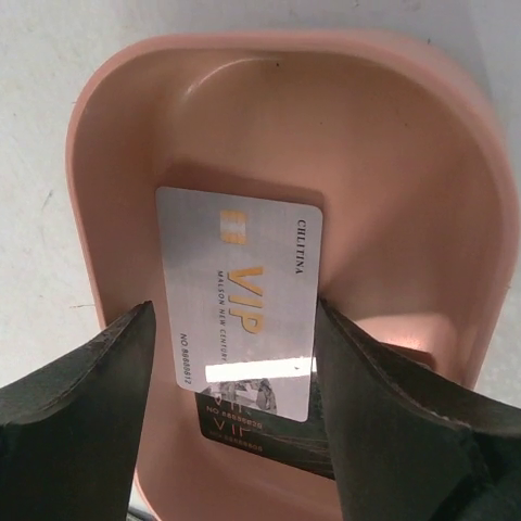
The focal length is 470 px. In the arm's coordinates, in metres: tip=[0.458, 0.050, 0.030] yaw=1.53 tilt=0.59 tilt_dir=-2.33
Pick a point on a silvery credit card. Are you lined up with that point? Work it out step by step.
Silvery credit card: at (239, 241)
Going straight down, the gripper lands at: (243, 302)
Error right in the image ~ -0.002 m
Error up in the image ~ 0.022 m
Image right, in the arm's axes = (cos(yaw), sin(yaw)) = (cos(1.53), sin(1.53)) = (0.041, 0.999)
Image up, in the arm's axes = (-sin(yaw), cos(yaw)) = (-0.999, 0.041)
Move = error right * image right + error up * image up = -0.002 * (0.041, 0.999) + 0.022 * (-0.999, 0.041) = (-0.022, -0.001) m
Goal = tip + move = (0.458, 0.050) + (-0.022, -0.001) = (0.436, 0.049) m
Distance to move = sqrt((-0.022)**2 + (-0.001)**2) = 0.022 m
Lined up (within 0.02 m)? 0.022 >= 0.02, so no
